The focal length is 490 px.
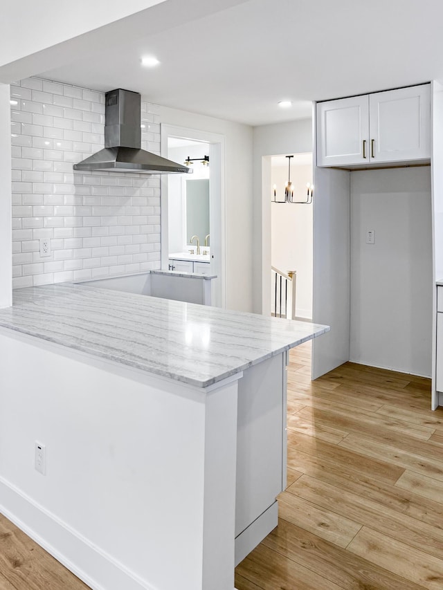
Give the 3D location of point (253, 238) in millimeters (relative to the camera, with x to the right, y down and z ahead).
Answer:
(353, -622, 5414)

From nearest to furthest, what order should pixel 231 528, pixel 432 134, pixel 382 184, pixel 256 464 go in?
1. pixel 231 528
2. pixel 256 464
3. pixel 432 134
4. pixel 382 184

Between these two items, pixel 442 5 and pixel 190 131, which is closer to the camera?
pixel 442 5

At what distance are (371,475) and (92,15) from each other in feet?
8.18

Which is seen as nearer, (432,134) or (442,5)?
(442,5)

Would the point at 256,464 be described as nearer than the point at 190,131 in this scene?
Yes

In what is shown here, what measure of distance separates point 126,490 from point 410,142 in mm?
3149

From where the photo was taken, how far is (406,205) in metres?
4.29

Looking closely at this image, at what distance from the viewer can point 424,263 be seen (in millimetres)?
4230

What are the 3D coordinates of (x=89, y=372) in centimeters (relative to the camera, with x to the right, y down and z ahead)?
(-49, 29, 184)

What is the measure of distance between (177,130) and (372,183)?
1817 mm

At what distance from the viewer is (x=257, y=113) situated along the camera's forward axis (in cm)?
459

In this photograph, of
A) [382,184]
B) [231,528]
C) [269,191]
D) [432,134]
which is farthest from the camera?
[269,191]

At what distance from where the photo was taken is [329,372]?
4.45 metres

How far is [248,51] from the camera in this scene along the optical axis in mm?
2867

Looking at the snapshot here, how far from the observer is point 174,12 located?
156 centimetres

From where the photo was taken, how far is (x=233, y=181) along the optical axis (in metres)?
5.11

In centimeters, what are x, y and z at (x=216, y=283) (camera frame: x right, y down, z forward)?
(-5, -12, 503)

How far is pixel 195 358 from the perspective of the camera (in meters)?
1.62

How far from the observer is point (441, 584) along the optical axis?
185 centimetres

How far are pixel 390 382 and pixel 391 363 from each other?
363 millimetres

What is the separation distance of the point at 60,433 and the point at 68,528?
38 centimetres

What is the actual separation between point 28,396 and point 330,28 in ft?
7.58
